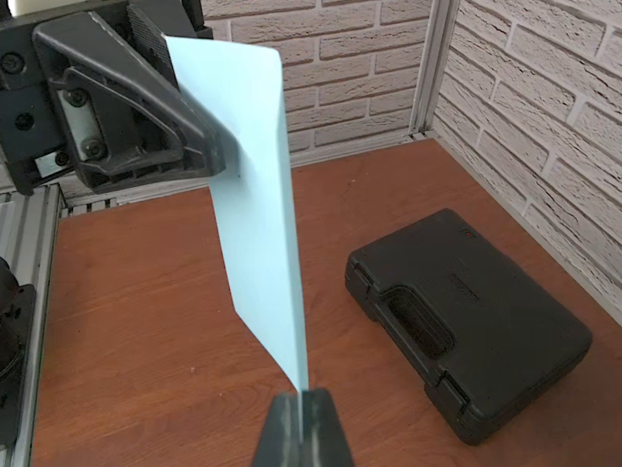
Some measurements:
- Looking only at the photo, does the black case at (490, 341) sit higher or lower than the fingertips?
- higher
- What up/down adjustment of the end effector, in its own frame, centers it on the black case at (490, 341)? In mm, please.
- down: 277 mm
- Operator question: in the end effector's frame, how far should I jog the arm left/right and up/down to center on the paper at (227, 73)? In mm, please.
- left: 25 mm; up: 54 mm
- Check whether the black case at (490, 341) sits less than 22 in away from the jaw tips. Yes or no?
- yes
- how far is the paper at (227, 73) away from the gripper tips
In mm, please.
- 89 mm
